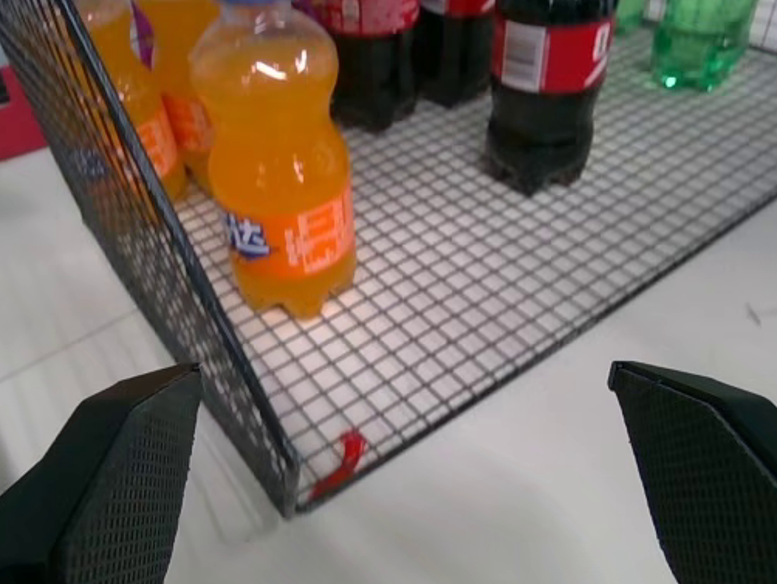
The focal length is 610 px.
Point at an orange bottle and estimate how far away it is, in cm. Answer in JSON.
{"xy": [265, 67], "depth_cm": 21.5}
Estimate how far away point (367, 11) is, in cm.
34.1
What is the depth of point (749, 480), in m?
0.07
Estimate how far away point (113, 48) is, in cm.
28.8
